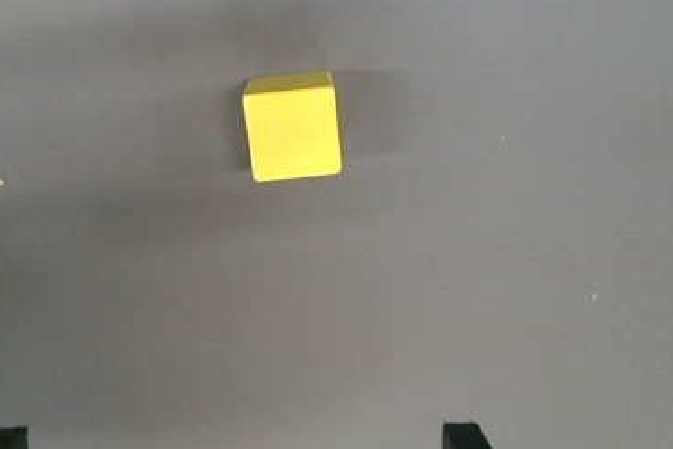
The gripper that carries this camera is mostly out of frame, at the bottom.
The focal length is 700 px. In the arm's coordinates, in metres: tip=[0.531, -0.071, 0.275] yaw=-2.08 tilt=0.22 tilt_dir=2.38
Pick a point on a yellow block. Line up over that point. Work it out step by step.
Yellow block: pixel (292, 129)
Going straight down, the gripper lands at: (281, 153)
Error right in the image ≈ 0.006 m
Error up in the image ≈ 0.014 m
Image right, in the arm's axes = (cos(yaw), sin(yaw)) = (cos(-2.08), sin(-2.08)) = (-0.487, -0.873)
Image up, in the arm's axes = (-sin(yaw), cos(yaw)) = (0.873, -0.487)
Move = error right · image right + error up · image up = 0.006 · (-0.487, -0.873) + 0.014 · (0.873, -0.487) = (0.009, -0.012) m
New position = tip + move = (0.531, -0.071) + (0.009, -0.012) = (0.540, -0.083) m
Length of the move = √(0.009² + (-0.012)²) = 0.015 m
Lined up before the move (within 0.02 m)? 0.015 < 0.02, so yes
